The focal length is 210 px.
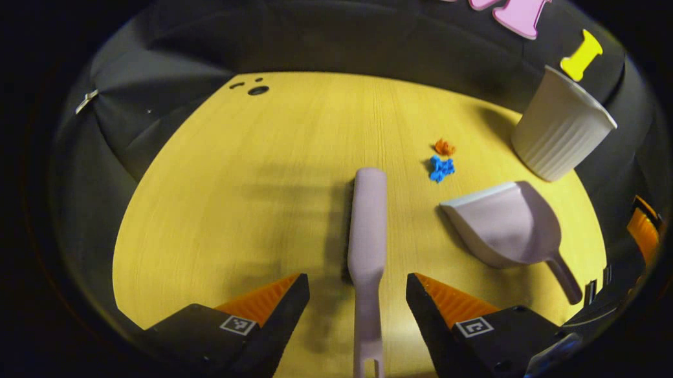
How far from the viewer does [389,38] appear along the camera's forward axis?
0.351m

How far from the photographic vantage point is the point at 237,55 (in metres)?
0.406

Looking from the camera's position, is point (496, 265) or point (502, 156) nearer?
point (496, 265)

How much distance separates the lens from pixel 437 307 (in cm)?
8.8

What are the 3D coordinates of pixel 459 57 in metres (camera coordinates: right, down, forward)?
(0.307, -0.386, 0.357)

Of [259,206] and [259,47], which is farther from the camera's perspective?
[259,47]

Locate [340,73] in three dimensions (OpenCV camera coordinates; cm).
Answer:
(0.2, -34.8, 47.4)

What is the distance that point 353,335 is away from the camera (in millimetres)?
166

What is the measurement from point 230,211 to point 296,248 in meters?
0.104

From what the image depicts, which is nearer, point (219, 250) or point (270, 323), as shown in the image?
point (270, 323)

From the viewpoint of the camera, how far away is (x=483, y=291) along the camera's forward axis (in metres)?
0.186

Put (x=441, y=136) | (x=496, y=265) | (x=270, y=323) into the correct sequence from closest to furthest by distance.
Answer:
1. (x=270, y=323)
2. (x=496, y=265)
3. (x=441, y=136)

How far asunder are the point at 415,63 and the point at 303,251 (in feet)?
1.776

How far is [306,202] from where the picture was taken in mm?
258

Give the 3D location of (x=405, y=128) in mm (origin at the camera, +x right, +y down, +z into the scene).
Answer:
(126, -127, 352)

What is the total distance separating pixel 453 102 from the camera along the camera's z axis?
0.435 metres

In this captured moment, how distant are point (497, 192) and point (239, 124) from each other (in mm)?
482

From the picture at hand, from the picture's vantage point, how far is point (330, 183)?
0.277m

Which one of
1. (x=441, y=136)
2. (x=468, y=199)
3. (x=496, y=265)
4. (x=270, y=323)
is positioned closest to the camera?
(x=270, y=323)

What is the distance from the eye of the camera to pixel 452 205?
0.843 ft

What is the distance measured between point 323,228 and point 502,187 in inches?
12.36

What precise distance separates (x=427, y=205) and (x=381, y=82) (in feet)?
1.277

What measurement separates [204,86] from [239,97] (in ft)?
0.725
